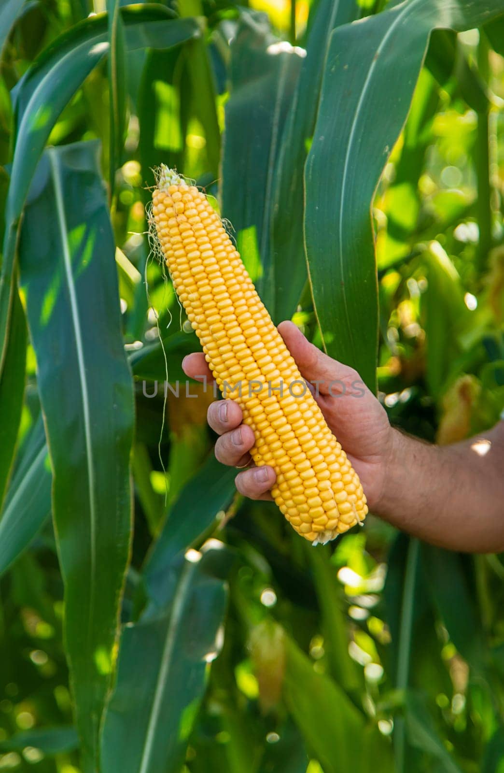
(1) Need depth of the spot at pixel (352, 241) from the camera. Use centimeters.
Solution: ~53.4 cm
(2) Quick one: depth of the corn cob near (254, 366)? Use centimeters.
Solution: ~51.7 cm
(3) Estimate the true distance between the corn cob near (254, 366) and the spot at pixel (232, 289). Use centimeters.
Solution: ~4.1 cm
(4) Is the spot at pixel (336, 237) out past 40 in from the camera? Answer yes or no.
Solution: no
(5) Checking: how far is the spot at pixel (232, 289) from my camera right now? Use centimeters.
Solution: ~51.4 cm
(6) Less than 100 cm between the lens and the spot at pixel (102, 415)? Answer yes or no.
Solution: yes
